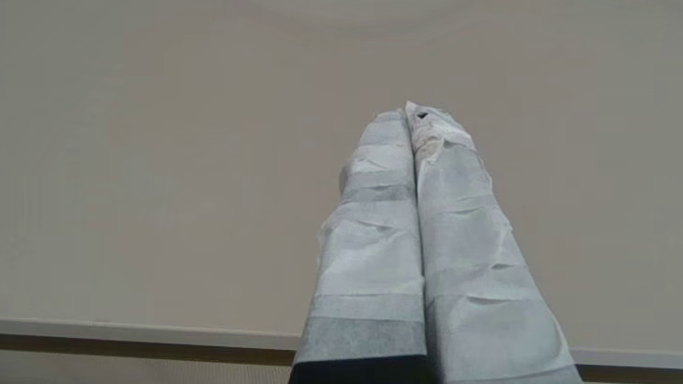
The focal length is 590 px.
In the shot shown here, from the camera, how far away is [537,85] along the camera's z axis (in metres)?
0.291

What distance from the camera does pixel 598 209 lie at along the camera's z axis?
25.2cm

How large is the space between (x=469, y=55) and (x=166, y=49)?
0.156 m

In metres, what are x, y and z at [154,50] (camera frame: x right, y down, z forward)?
(-0.095, -0.073, 0.302)

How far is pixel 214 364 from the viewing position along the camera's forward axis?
8.66 inches

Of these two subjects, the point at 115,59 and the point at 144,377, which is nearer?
the point at 144,377

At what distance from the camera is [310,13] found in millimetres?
318

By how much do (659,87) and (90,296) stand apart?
27.9 centimetres

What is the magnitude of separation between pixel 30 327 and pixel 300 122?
0.136 meters

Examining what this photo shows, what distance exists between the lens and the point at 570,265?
0.776 feet

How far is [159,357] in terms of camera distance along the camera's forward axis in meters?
0.220

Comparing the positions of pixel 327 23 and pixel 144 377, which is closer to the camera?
pixel 144 377

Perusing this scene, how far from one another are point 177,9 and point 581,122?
0.218 metres

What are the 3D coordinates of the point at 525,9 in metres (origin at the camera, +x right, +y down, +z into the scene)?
(0.103, -0.102, 0.322)

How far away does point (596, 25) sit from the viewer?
0.316 m

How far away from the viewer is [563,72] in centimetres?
29.6

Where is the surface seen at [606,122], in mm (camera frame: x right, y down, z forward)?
(128, -34, 279)

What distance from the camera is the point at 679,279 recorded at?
0.234m

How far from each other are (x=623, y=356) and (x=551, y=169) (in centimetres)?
8.4

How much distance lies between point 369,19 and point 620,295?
7.26 inches

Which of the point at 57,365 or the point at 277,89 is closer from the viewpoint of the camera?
the point at 57,365
